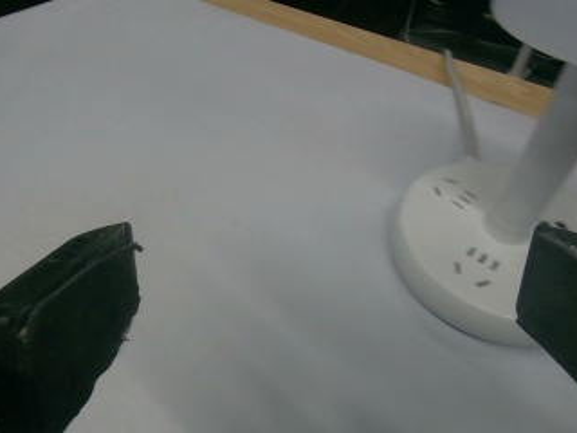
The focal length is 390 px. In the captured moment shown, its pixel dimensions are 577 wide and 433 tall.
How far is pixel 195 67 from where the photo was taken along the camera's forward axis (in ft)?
1.294

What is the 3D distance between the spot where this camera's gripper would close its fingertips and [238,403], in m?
0.115

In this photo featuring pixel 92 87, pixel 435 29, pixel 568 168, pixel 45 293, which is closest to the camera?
pixel 45 293

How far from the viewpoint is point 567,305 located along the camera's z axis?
2.94 inches

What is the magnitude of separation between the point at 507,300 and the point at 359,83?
251 mm

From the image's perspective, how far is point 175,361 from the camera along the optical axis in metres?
0.200

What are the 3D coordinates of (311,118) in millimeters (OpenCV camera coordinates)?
(19, -84, 337)

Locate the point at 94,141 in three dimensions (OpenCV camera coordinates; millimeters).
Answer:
(-159, -61, 318)

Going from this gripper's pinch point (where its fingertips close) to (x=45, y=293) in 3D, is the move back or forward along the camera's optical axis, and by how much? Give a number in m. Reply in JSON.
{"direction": "back", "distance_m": 0.052}

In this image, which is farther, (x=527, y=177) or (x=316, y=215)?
(x=316, y=215)

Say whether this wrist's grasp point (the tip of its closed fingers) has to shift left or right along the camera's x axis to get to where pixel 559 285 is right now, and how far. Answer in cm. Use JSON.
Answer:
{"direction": "right", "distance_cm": 4.5}

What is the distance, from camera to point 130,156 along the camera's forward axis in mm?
306

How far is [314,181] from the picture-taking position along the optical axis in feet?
0.940

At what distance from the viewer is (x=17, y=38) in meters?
0.440

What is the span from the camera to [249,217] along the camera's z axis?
0.264 meters

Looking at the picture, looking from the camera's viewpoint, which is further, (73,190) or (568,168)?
(73,190)

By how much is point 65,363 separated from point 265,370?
0.148m

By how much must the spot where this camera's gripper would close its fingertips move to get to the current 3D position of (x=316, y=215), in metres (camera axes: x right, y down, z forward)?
(0.011, -0.009, 0.153)

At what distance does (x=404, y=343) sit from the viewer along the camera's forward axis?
20.7 cm

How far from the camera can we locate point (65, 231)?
0.257 metres

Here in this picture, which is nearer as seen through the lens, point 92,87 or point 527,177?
point 527,177

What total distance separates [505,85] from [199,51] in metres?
0.323

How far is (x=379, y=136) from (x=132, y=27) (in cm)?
32.8

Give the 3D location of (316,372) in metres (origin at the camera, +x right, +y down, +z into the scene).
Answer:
(0.014, 0.079, 0.197)

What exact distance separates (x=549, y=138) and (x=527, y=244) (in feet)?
0.222

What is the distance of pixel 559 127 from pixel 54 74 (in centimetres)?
42.6

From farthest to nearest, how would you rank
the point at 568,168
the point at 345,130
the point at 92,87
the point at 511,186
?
1. the point at 92,87
2. the point at 345,130
3. the point at 511,186
4. the point at 568,168
